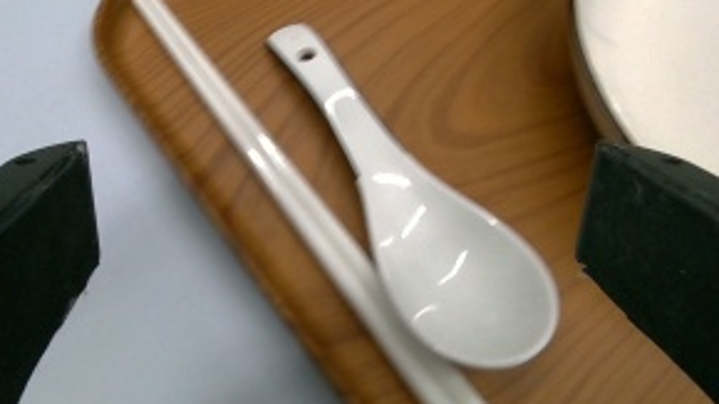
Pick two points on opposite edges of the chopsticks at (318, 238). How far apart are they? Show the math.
Actual span: about 1.3 cm
Edges: (307, 247), (338, 223)
Span in pixels = sqrt((338 - 307)^2 + (247 - 223)^2) = 39 px
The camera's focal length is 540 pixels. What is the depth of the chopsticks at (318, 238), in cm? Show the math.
Distance = focal length * actual span / span in pixels = 540 * 1.3 / 39 = 18.0 cm
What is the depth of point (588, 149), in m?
0.186
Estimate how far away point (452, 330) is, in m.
0.146
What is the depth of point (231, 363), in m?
0.159
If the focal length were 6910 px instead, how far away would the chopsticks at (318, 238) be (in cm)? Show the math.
Distance = focal length * actual span / span in pixels = 6910 * 1.3 / 39 = 230.3 cm
